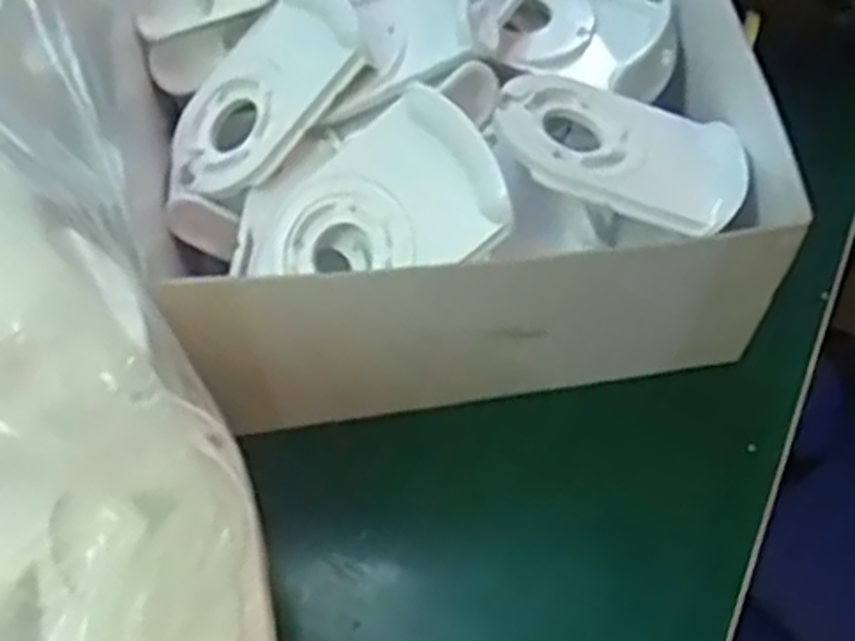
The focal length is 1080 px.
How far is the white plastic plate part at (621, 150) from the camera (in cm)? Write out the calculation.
Endpoints: (493, 118), (749, 190)
Actual span ≈ 8.7 cm
Span in pixels = √((749 - 493)² + (190 - 118)²) = 266 px
Distance from the camera = focal length × actual span / span in pixels = 1080 × 8.7 / 266 = 35.3 cm
